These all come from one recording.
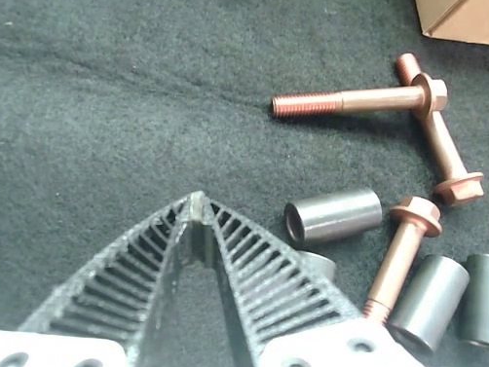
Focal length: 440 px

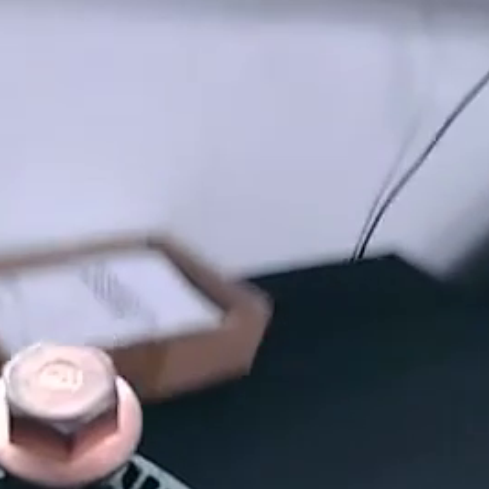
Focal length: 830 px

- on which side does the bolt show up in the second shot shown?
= left
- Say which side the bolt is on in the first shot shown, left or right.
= right
